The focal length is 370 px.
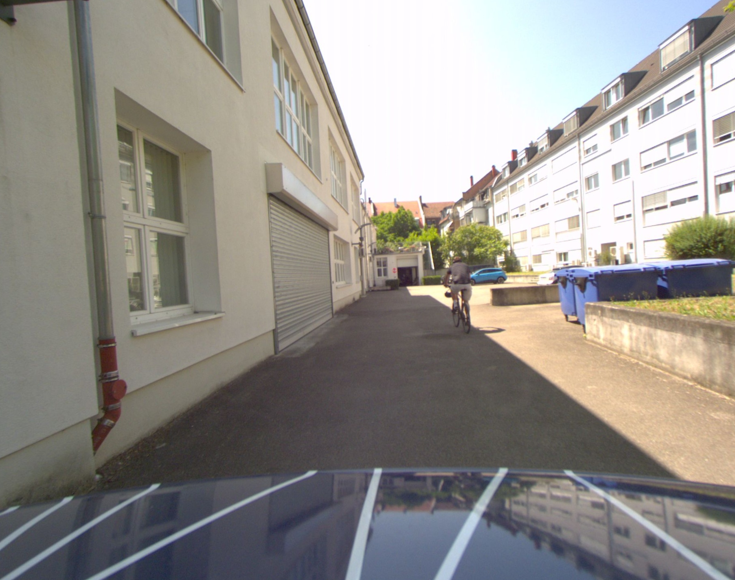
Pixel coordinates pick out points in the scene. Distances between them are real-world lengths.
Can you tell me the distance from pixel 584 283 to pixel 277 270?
6.08 meters

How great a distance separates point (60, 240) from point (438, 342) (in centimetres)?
690

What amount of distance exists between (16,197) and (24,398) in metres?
1.28

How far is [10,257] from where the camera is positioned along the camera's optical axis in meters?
2.40

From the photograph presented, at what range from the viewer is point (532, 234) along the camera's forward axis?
41.8 meters

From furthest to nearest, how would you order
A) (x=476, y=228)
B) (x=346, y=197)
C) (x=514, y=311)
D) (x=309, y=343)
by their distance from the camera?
1. (x=476, y=228)
2. (x=346, y=197)
3. (x=514, y=311)
4. (x=309, y=343)

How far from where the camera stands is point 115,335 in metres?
3.37

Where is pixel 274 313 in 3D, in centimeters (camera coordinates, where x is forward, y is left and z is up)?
(737, 184, -47)

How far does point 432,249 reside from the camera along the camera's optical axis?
176ft

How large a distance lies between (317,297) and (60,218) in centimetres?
873

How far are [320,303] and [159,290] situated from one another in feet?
22.5

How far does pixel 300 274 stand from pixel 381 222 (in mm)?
66440

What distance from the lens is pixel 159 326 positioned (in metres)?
4.66

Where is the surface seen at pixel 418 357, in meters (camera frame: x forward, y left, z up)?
(6.94, -0.96, -1.26)

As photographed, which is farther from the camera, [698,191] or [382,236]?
[382,236]

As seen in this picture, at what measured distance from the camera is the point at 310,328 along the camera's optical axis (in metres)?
10.4

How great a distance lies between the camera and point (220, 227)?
542cm

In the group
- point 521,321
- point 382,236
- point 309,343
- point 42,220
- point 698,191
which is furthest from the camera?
point 382,236

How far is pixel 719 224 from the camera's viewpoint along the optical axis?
15864mm

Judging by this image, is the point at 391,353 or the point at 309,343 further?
the point at 309,343

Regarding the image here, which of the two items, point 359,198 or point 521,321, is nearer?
point 521,321

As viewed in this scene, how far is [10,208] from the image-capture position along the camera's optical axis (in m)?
2.42

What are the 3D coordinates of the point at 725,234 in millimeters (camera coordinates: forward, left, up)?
(15649, -15584, 2391)
